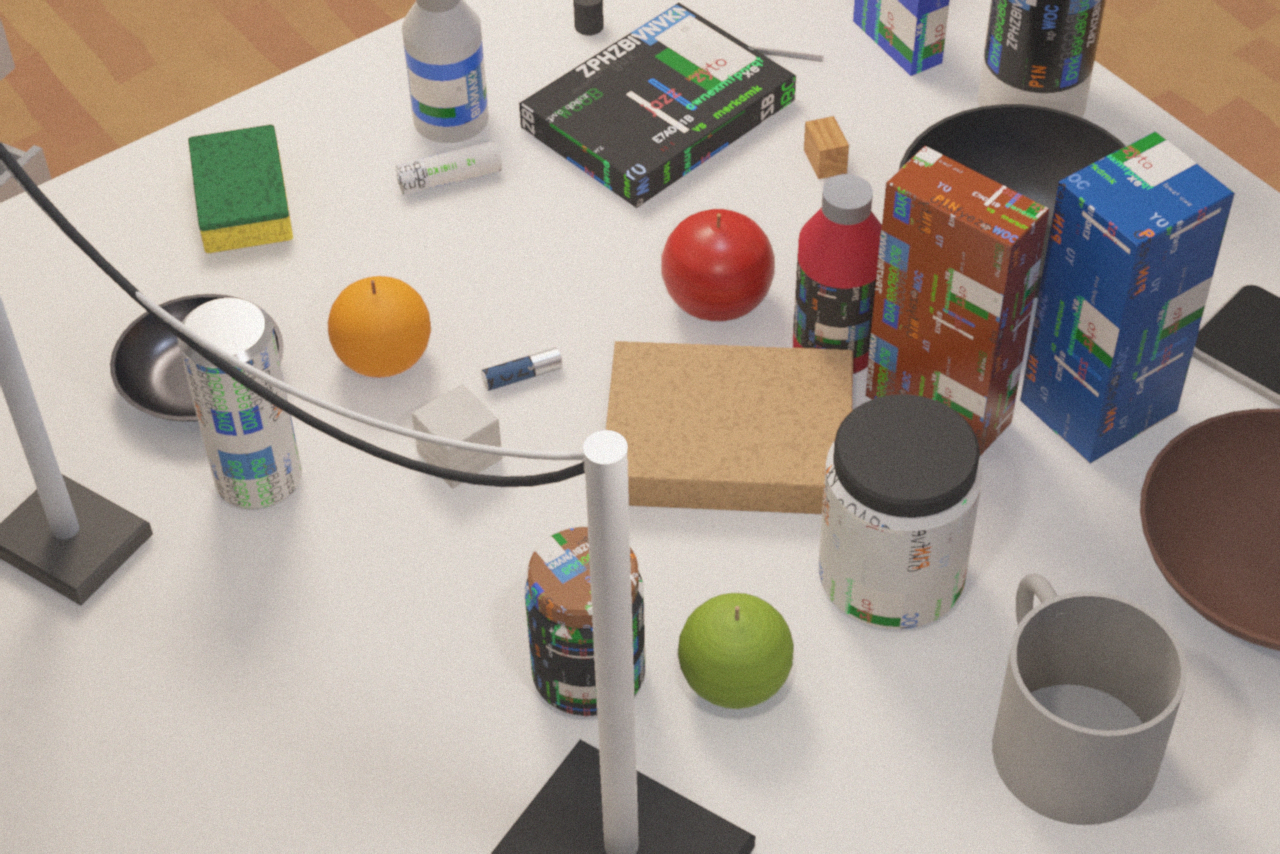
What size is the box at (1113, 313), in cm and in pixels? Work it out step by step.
Actual size ≈ 20.2 cm
Edge pixels: (1077, 453), (1160, 135)
Apparent size = √((1160 − 1077)² + (453 − 135)²) = 329 px
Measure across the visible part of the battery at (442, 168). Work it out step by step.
Actual size ≈ 7.2 cm
Edge pixels: (397, 180), (499, 155)
Apparent size = √((499 − 397)² + (180 − 155)²) = 105 px
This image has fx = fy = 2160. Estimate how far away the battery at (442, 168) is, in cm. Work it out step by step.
Distance = focal length × actual size / apparent size = 2160 × 7.2 / 105 = 148.1 cm
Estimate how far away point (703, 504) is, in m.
1.28
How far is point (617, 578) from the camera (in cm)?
93.6
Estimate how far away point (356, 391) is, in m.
1.35
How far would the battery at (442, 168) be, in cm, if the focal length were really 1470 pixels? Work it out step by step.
Distance = focal length × actual size / apparent size = 1470 × 7.2 / 105 = 100.8 cm
